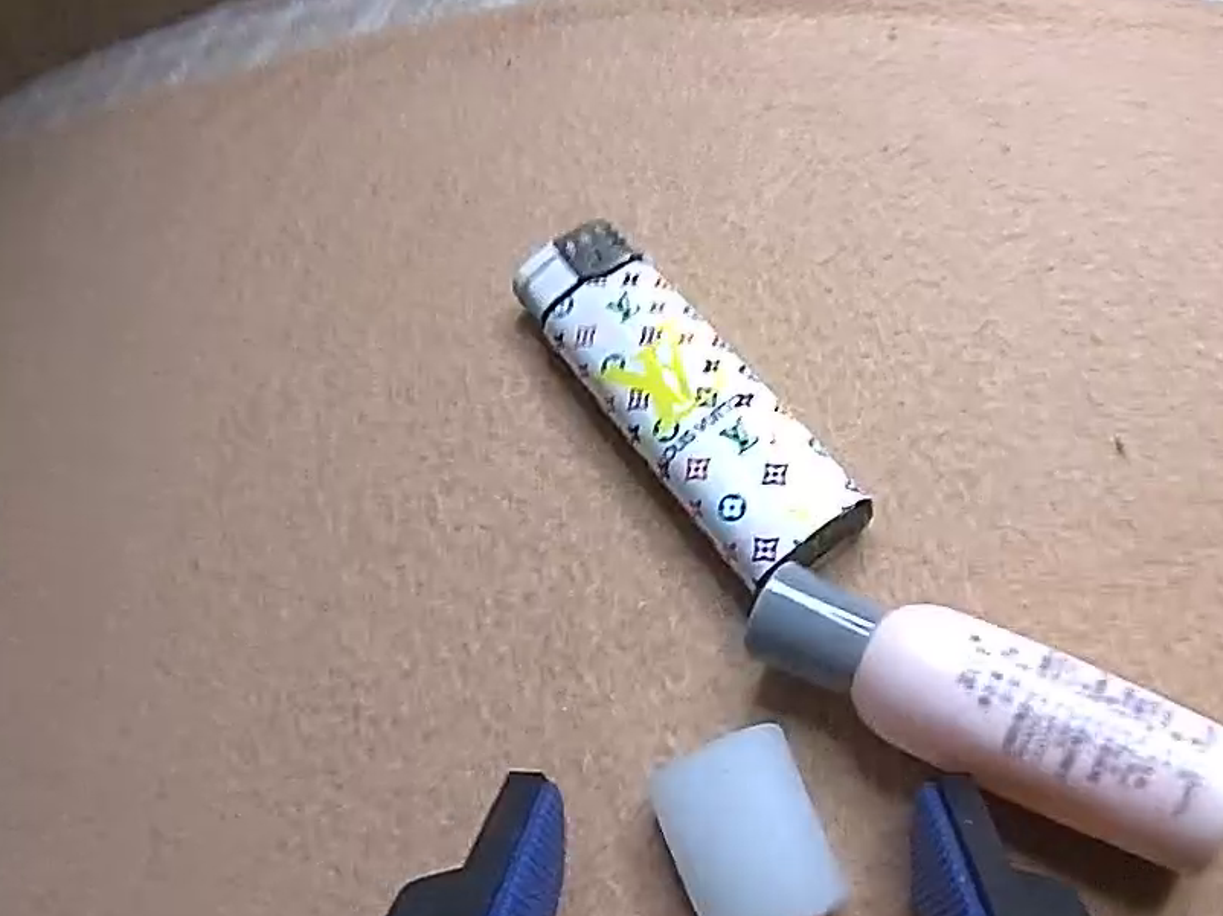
<question>Answer right or left: where is the small translucent white cap at <732, 807> relative to the pink bottle in the photo?</question>
<answer>Left.</answer>
<question>Relative to the pink bottle, tell me if the patterned lighter is right or left in the image.</question>
<answer>Left.</answer>
<question>If the robot picked up the pink bottle and carried it over to the patterned lighter, would it move up or down in the image?</question>
<answer>Up.</answer>
<question>Would the patterned lighter be narrow enough for fingers opened to 37mm?</question>
<answer>Yes.</answer>
